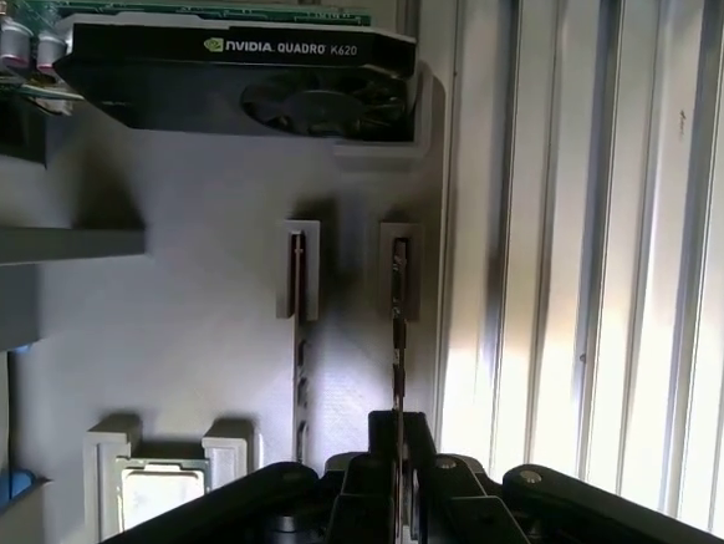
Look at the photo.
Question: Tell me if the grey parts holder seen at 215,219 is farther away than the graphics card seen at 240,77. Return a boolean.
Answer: True

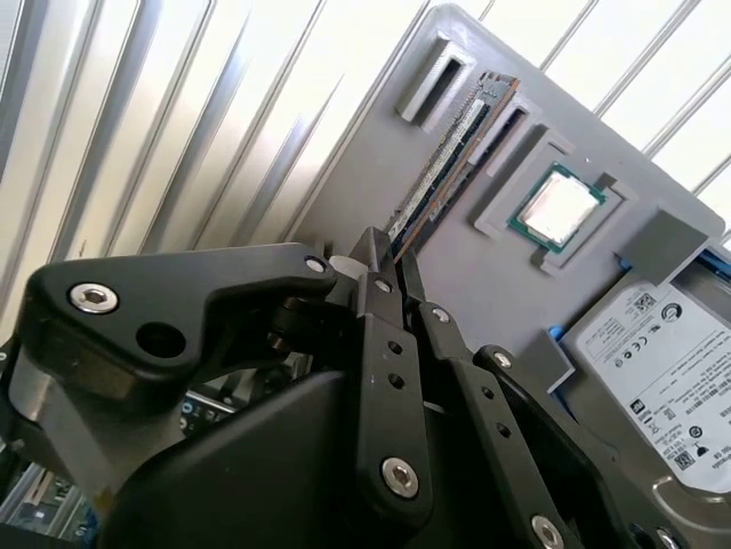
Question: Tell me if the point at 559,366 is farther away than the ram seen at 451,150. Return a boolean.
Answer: True

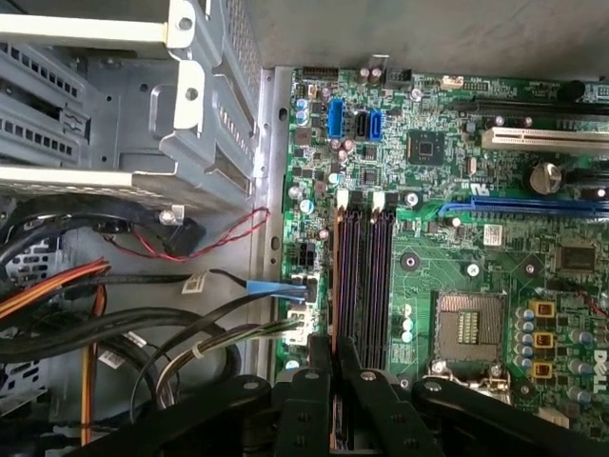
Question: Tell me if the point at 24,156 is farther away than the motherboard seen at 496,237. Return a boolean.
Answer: False

